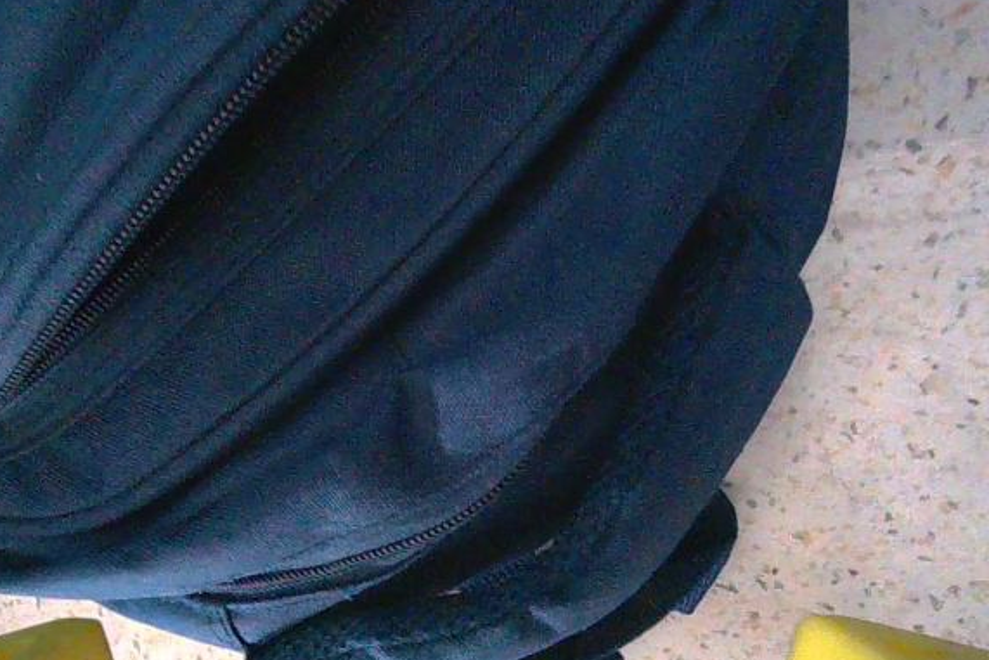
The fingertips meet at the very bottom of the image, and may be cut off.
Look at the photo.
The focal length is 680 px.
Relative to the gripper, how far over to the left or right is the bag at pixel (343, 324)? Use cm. It comes to 1.9 centimetres to the left.
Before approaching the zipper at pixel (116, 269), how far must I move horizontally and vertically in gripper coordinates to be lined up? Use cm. It's 6.3 centimetres to the left and 3.8 centimetres up in the gripper's frame.
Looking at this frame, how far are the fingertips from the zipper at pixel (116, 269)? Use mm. Something like 94 millimetres.
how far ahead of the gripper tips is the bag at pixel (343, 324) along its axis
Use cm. About 4.9 centimetres.
